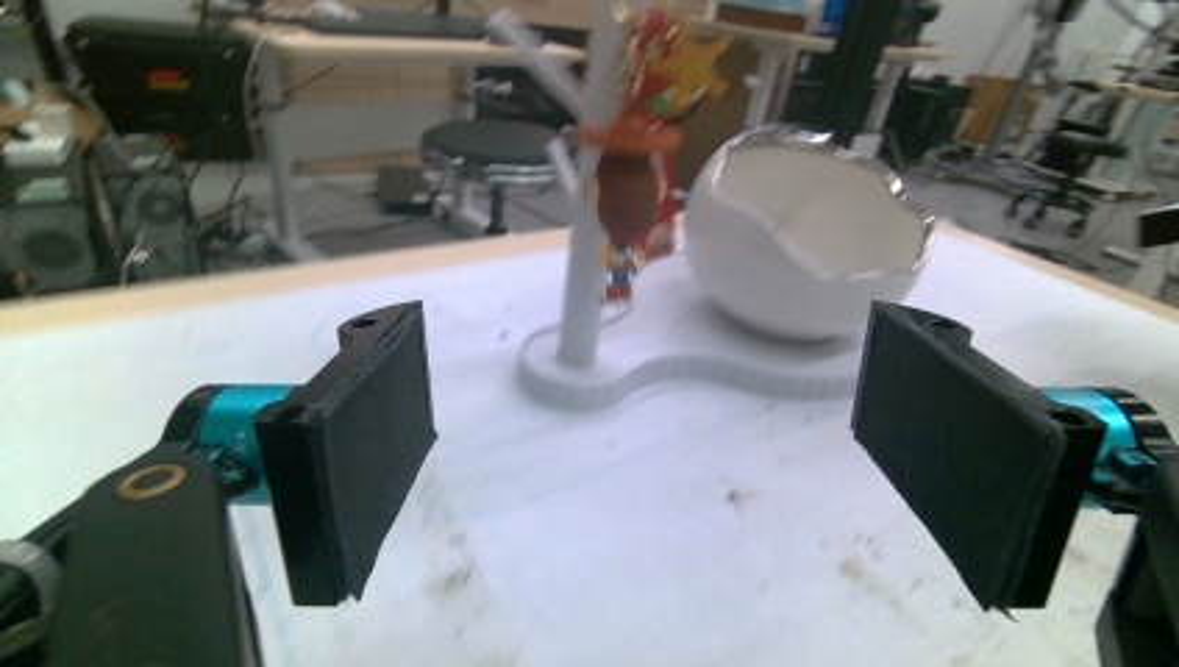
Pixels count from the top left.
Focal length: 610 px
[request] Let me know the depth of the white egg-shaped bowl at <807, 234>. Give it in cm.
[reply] 39.8
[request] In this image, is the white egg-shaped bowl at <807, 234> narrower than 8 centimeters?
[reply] no
